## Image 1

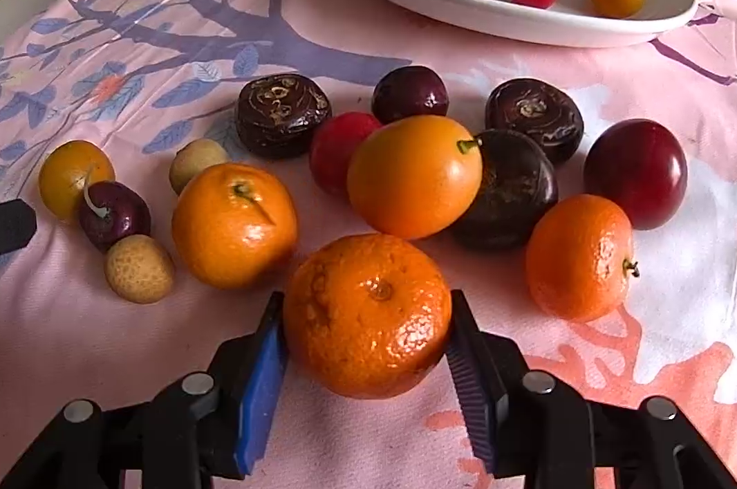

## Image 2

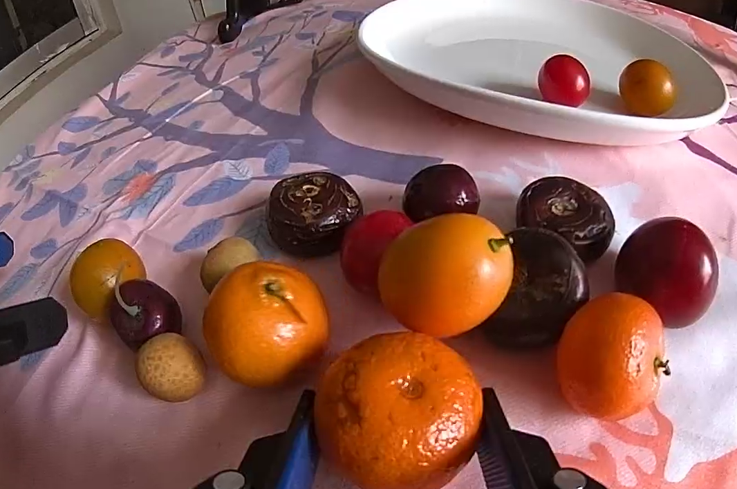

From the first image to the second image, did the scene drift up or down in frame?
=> down
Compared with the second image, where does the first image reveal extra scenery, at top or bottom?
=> bottom
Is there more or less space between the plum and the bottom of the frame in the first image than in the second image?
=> more
